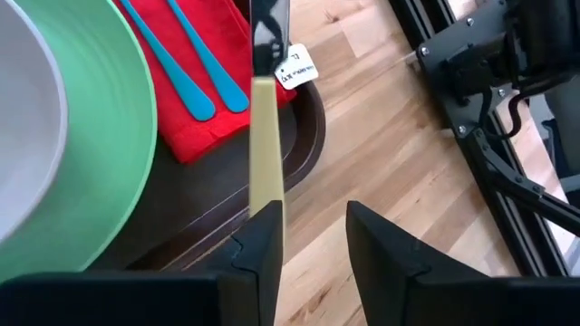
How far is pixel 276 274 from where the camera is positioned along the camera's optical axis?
97 millimetres

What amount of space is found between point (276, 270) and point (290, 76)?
0.670ft

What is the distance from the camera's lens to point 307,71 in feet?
0.90

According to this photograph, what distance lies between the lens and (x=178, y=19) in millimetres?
239

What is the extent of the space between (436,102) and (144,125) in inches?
13.72

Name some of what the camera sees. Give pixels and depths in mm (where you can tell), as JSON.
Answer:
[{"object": "red napkin", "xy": [217, 108], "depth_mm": 250}, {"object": "cream-handled utensil", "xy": [264, 144]}]

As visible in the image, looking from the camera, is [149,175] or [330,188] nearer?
[149,175]

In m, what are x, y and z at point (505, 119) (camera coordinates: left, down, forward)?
(-0.308, -0.068, 0.420)

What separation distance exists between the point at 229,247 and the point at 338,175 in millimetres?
251

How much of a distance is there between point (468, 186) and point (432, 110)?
120 mm

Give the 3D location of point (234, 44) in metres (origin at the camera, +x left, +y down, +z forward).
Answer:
(0.051, -0.107, 0.257)

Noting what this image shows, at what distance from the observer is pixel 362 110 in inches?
13.17

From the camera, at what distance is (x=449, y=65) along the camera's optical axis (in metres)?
0.36

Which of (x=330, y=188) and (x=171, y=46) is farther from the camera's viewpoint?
(x=330, y=188)

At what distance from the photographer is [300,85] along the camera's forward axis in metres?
0.28

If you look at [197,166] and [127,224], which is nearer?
[127,224]

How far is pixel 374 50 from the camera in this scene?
0.35 meters

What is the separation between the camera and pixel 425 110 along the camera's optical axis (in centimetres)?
37.8
